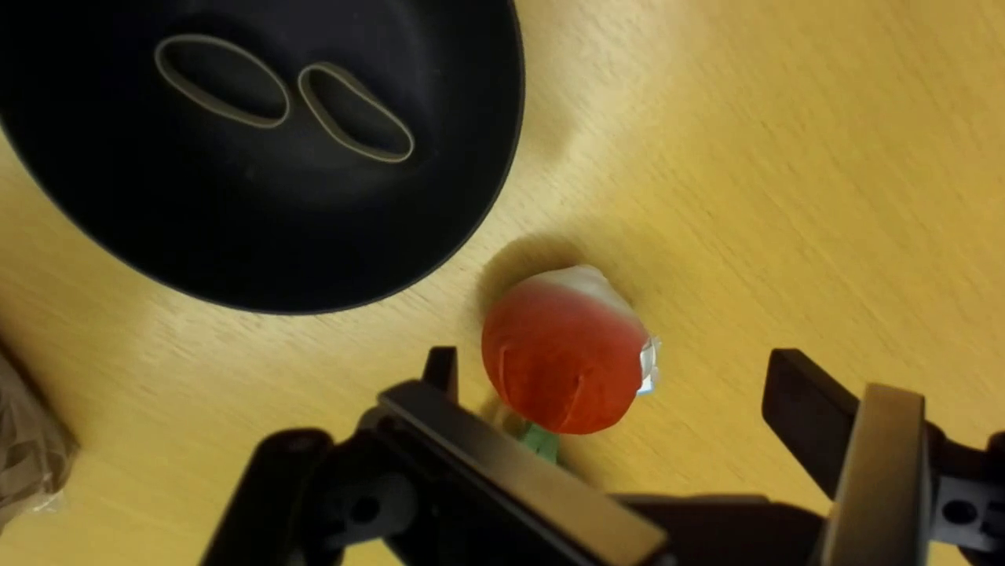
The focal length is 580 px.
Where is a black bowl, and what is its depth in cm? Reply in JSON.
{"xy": [277, 225], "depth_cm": 25.5}
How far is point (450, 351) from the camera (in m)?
0.152
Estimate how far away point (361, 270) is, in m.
0.233
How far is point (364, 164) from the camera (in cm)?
25.8
